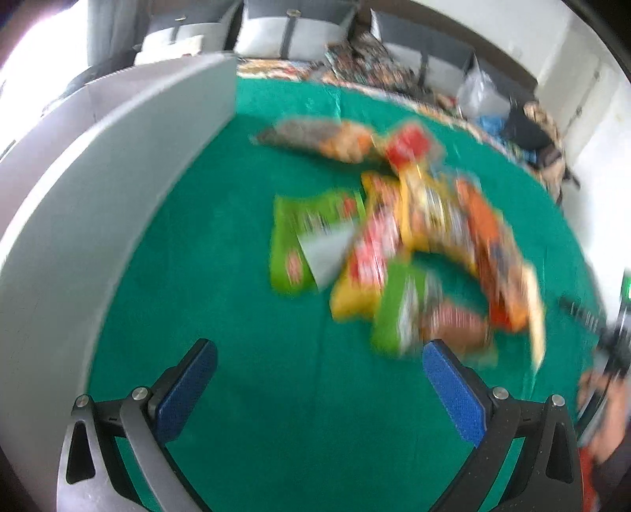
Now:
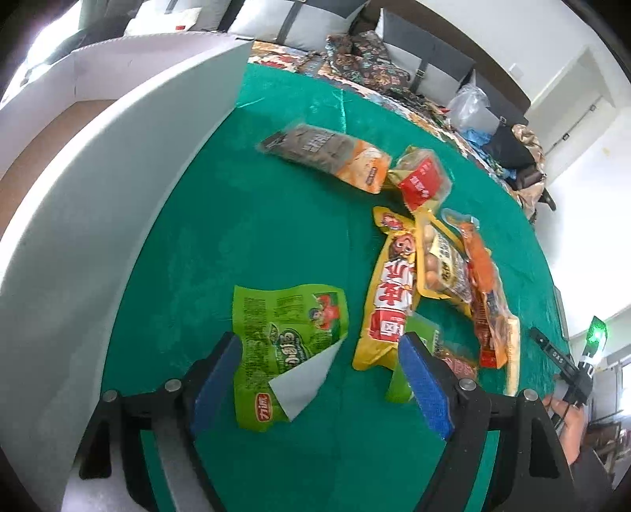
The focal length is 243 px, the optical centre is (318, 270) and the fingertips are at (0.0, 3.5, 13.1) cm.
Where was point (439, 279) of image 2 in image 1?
[426, 225]
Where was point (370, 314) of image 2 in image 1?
[352, 262]
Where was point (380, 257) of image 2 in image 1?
[364, 212]
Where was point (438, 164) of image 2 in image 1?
[427, 133]
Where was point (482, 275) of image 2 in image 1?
[485, 230]
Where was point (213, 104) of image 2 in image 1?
[207, 111]
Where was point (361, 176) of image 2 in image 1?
[344, 149]
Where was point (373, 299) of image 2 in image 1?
[355, 248]
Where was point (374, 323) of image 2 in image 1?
[357, 272]
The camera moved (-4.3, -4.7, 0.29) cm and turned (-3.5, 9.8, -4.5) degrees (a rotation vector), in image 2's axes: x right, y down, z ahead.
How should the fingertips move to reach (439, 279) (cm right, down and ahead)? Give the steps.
Same point in image 1: (426, 225)
Lens distortion: small
With the camera's turn undone = (426, 225) rotated by (3.5, -9.8, 4.5) degrees = (384, 219)
Parallax in y = 219 − 279 = -60 px
Pixels from centre = 219 − 270 = -51 px
Depth = (focal length × move down − pixels from centre × move ahead) ÷ parallax = (243 × (-4.7) − (-51) × 0.29) ÷ (-60) = (-1142.1 − (-14.79)) ÷ (-60) = -1127.31 ÷ (-60) = 18.8 cm
Right of the camera ≈ 10.3 cm
Down from the camera ≈ 0.7 cm
From the fingertips = (right, down, depth) − fingertips = (10.3, 0.7, 18.8) − (0.0, 3.5, 13.1) = (10.3, -2.8, 5.7) cm
Between the fingers? no
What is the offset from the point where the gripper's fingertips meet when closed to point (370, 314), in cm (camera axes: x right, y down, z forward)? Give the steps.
Same point in image 1: (352, 262)
Lens distortion: small
With the camera's turn undone = (352, 262) rotated by (3.5, -9.8, 4.5) degrees = (311, 248)
Parallax in y = 248 − 314 = -66 px
Pixels from centre = 248 − 270 = -22 px
Depth = (focal length × move down − pixels from centre × move ahead) ÷ parallax = (243 × (-4.7) − (-22) × 0.29) ÷ (-66) = (-1142.1 − (-6.38)) ÷ (-66) = -1135.72 ÷ (-66) = 17.2 cm
Right of the camera ≈ 3.8 cm
Down from the camera ≈ 3.2 cm
From the fingertips = (right, down, depth) − fingertips = (3.8, 3.2, 17.2) − (0.0, 3.5, 13.1) = (3.8, -0.3, 4.1) cm
Between the fingers? no
